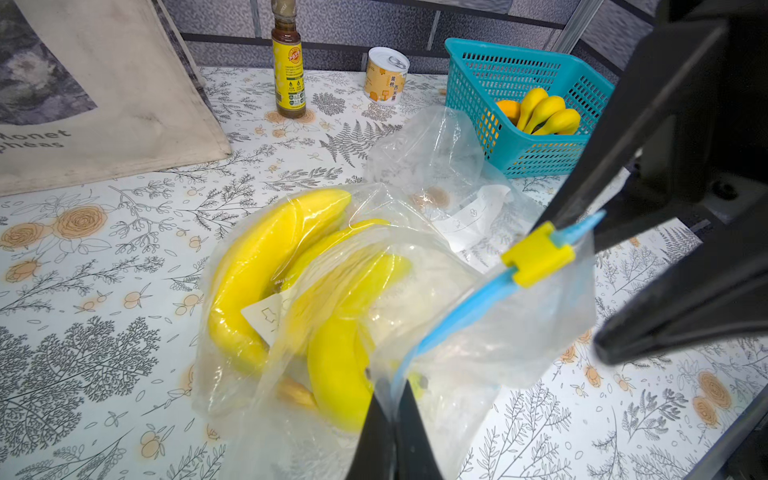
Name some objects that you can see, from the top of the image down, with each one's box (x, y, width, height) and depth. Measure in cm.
1. brown sauce bottle: [272, 0, 34, 118]; 35.5 cm
2. teal plastic basket: [445, 38, 169, 140]; 53.0 cm
3. yellow tin can: [364, 47, 46, 58]; 45.9 cm
4. yellow banana: [516, 88, 32, 43]; 46.6 cm
5. yellow banana: [523, 96, 43, 38]; 45.6 cm
6. yellow banana: [497, 100, 24, 25]; 47.1 cm
7. yellow banana: [532, 109, 48, 26]; 45.0 cm
8. yellow banana: [208, 189, 143, 184]; 18.8 cm

